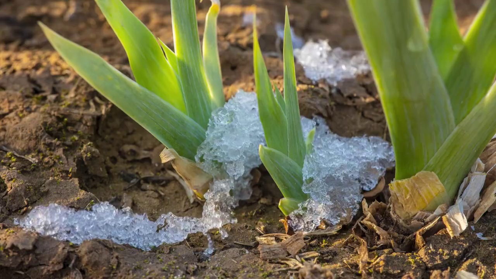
Looking at this photo, what's the depth of the dried leaf at [417, 194]?
a. 0.10 m
b. 0.06 m
c. 0.29 m
d. 0.17 m
c. 0.29 m
Depth estimate for the green leaf at [132, 97], please.
a. 0.60 m
b. 0.30 m
c. 0.86 m
d. 0.43 m
b. 0.30 m
Point [23, 141] and point [377, 20]: which of them is farther from the lens?
a. point [23, 141]
b. point [377, 20]
a. point [23, 141]
Camera-to-plant sprout at [283, 125] range?
a. 0.16 m
b. 0.31 m
c. 0.62 m
d. 0.08 m
b. 0.31 m
I need to know: is point [243, 149] over 0.14 m from the camera?
a. Yes
b. No
a. Yes
Give the depth of point [329, 71] relative to the camera.
a. 0.69 m
b. 0.42 m
b. 0.42 m
How far does the dried leaf at [417, 194] sit from the plant sprout at [283, 125]?
a. 0.15 m
b. 0.34 m
c. 0.07 m
d. 0.73 m
c. 0.07 m
